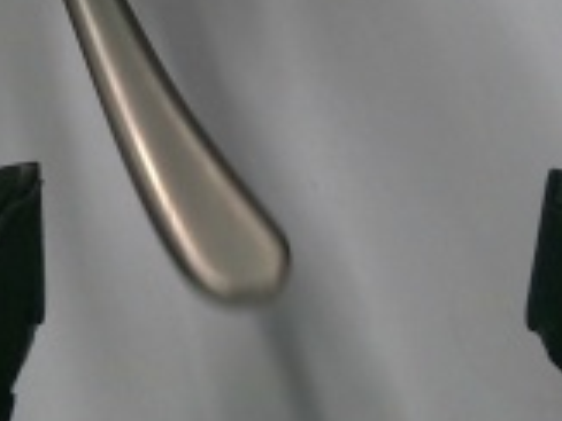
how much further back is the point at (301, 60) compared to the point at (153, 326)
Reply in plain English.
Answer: Around 3.5 cm, I think.
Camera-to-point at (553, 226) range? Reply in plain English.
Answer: Roughly 9.8 cm.
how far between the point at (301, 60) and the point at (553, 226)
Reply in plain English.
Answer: It comes to 12.1 cm.
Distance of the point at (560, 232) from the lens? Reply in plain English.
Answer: Its depth is about 9.7 cm.
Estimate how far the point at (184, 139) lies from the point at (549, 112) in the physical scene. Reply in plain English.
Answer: Best guess: 11.3 cm.
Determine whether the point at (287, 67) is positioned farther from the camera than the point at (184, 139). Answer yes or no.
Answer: yes
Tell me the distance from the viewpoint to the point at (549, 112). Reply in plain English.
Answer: 19.9 cm.
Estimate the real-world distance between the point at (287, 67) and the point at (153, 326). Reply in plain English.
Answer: 8.1 cm
